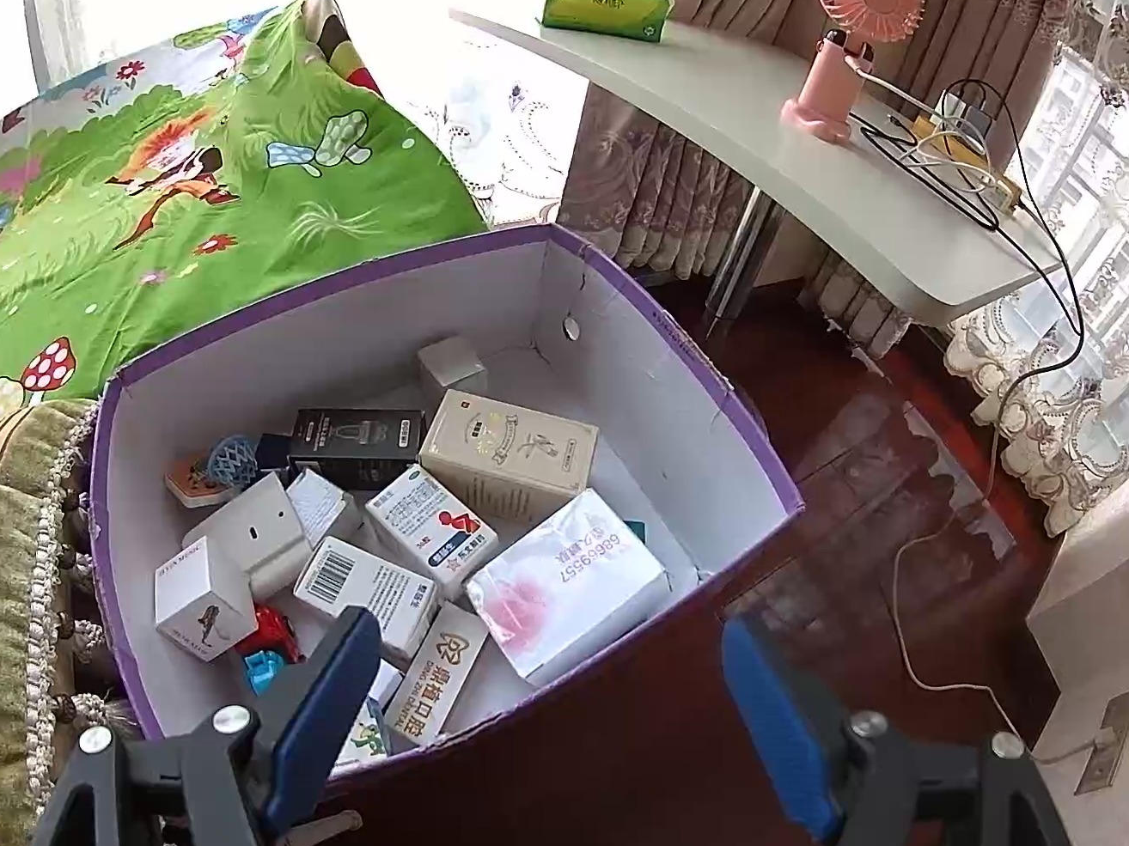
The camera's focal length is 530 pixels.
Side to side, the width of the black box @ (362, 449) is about 49 mm.
